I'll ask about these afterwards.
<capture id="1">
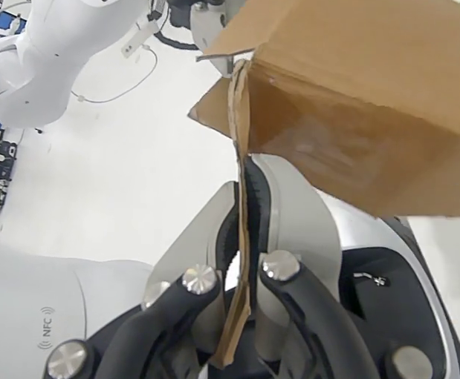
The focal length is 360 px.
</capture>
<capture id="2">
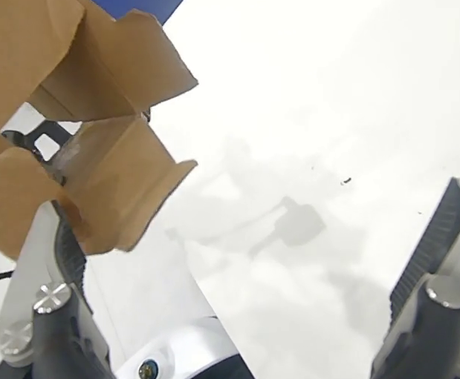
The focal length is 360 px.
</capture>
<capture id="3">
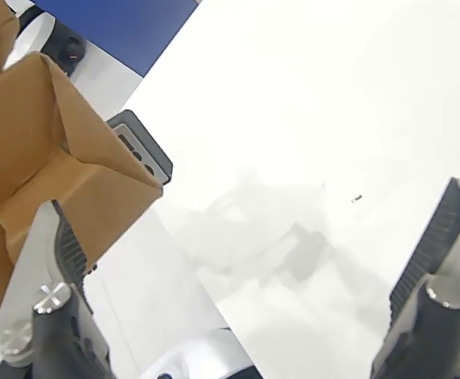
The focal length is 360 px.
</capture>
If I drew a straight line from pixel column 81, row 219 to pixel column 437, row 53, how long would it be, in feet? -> 1.3
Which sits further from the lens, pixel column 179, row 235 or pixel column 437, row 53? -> pixel column 179, row 235
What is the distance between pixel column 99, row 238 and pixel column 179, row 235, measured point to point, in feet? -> 1.1
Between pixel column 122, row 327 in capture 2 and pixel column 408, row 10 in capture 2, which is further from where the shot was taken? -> pixel column 122, row 327 in capture 2
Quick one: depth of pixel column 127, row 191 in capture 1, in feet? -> 8.1
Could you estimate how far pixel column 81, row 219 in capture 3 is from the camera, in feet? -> 0.5
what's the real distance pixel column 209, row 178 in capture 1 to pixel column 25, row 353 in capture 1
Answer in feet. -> 5.1
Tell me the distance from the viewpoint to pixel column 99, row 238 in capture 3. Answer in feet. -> 0.5
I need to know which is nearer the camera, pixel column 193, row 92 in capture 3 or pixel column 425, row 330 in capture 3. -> pixel column 425, row 330 in capture 3
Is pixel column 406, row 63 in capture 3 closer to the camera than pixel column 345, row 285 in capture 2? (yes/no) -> No.
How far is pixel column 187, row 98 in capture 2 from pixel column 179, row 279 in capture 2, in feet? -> 3.0
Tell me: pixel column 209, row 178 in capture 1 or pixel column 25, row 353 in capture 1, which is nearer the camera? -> pixel column 25, row 353 in capture 1
